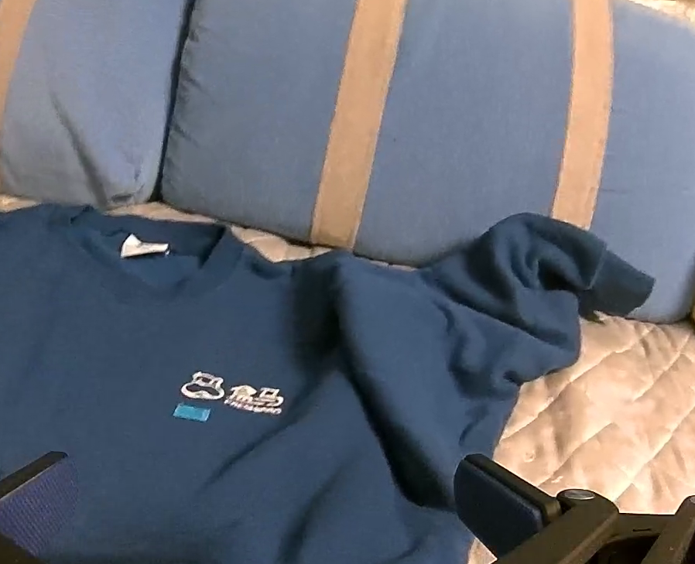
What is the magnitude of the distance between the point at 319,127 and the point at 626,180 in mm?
304

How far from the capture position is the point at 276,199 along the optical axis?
1.807 ft

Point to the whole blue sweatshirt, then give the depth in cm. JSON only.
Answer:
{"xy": [89, 398], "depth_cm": 31.5}

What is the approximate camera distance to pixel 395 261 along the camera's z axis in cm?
56.5

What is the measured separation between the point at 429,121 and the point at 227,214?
0.22m

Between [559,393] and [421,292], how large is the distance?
0.13 m

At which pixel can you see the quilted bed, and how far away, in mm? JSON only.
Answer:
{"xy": [623, 398], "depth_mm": 430}

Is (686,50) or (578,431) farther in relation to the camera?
(686,50)

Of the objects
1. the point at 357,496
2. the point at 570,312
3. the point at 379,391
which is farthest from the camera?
the point at 570,312

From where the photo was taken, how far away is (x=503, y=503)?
10.4 centimetres

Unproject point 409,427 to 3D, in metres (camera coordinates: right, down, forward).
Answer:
(0.035, 0.078, 0.308)

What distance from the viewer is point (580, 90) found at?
0.51m

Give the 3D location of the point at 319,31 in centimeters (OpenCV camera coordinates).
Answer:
(-2.1, -23.7, 51.3)

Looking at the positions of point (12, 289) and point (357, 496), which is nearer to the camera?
point (357, 496)

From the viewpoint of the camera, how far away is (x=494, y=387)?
1.293 feet

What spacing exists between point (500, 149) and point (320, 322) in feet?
0.79

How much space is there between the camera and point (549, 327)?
17.34 inches

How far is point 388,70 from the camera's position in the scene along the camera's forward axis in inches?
20.26

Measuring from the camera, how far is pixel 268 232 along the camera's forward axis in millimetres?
574
